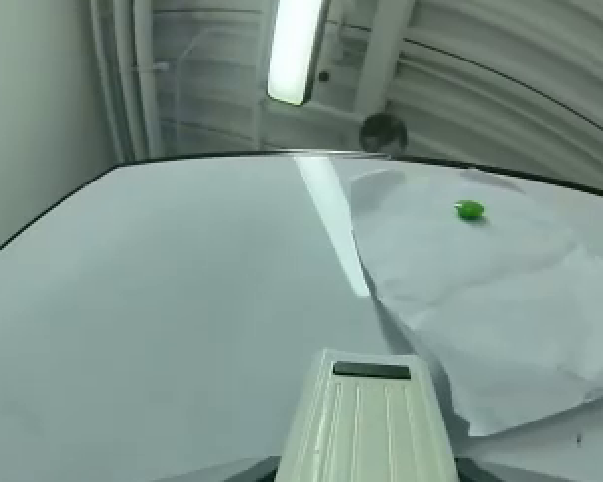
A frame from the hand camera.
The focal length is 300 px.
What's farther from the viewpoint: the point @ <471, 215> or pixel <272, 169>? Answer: Pixel <272, 169> is farther.
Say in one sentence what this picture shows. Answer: A robot gripper is over a shiny table where a little green item rests on a crumpled white sheet.
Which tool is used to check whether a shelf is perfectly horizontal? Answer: A spirit level
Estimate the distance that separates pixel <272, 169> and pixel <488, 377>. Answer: roughly 39.0 centimetres
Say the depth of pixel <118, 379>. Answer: It's about 17.0 centimetres away.
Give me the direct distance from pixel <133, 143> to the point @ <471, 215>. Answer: Roughly 214.2 centimetres in a straight line.
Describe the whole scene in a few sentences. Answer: A pale gripper reaches over a smooth, light-coloured table with a wrinkled white sheet spread on its right side. A small green object sits on the sheet. Behind the table are a ribbed, light-coloured surface and a bright, long lamp.
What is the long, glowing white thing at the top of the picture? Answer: A light fixture
